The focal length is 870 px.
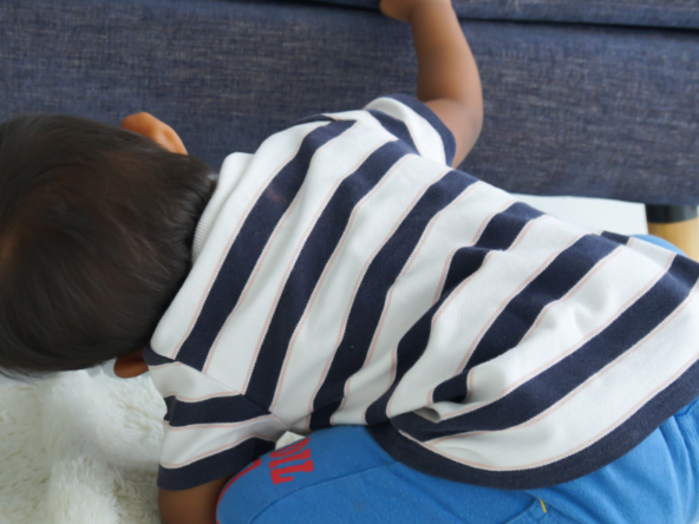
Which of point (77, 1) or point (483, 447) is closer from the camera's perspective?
point (483, 447)

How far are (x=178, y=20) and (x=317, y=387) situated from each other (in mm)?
454

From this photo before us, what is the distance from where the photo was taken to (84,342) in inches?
21.4

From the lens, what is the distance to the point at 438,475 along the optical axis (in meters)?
0.52

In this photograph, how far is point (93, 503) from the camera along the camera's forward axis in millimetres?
592

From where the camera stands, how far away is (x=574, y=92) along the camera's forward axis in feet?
3.14

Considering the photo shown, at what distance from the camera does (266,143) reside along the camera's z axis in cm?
61

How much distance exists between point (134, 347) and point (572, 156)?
1.90ft

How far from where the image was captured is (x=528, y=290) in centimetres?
52

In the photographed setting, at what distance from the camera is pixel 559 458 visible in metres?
0.50

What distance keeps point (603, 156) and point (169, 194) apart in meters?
0.58

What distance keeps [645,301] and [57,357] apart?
0.36 meters

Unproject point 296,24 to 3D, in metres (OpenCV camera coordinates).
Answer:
(-0.05, -0.24, 0.88)

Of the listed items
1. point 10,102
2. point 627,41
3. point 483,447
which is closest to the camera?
point 483,447

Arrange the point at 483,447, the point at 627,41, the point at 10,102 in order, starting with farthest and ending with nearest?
the point at 627,41
the point at 10,102
the point at 483,447

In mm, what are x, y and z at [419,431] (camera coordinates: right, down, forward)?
(40, 99, 521)

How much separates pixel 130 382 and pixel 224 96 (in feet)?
1.01

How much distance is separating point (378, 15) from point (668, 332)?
50 centimetres

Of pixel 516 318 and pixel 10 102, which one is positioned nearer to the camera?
pixel 516 318

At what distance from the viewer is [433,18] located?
33.9 inches

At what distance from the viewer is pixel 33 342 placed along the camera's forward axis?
1.75ft

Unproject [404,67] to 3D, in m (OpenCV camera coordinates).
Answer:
(0.05, -0.20, 0.92)

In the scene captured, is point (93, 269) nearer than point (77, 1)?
Yes
